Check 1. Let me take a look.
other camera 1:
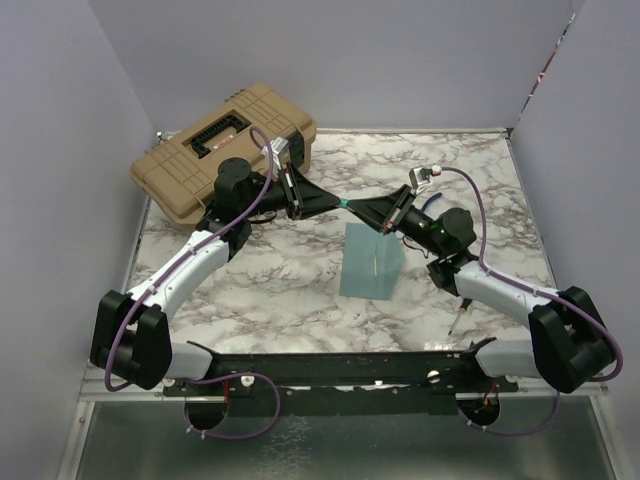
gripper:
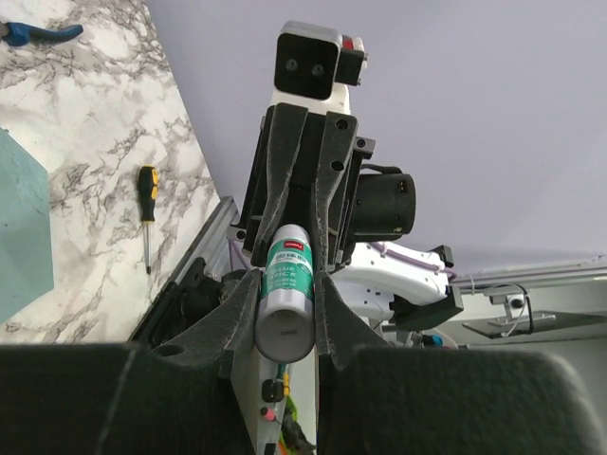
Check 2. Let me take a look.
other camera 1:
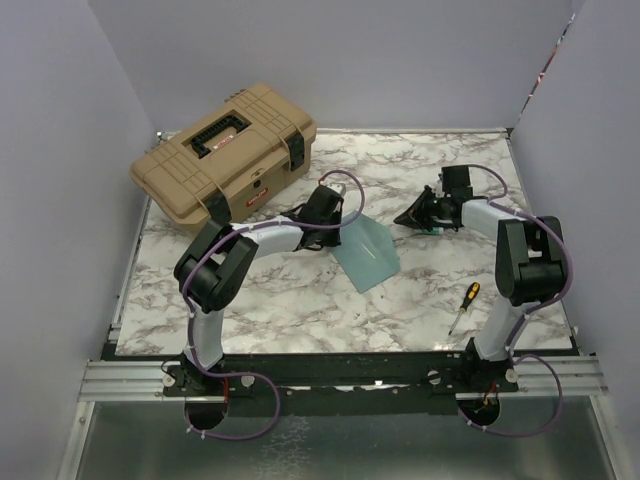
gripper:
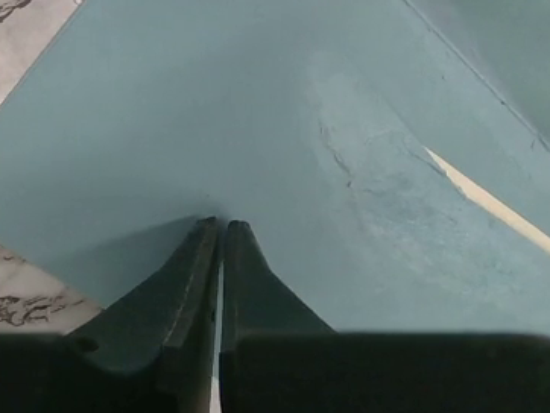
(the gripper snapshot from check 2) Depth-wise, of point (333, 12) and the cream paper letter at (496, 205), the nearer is point (333, 12).
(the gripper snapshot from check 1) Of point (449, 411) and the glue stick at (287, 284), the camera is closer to point (449, 411).
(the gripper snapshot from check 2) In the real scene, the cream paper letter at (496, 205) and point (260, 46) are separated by 8.6 cm, point to point.
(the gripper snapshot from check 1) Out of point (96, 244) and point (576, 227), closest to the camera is point (96, 244).
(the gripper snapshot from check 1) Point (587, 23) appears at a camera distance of 57.2 cm.
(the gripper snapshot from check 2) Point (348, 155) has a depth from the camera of 16.1 cm.
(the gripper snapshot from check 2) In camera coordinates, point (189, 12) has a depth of 13.8 cm.
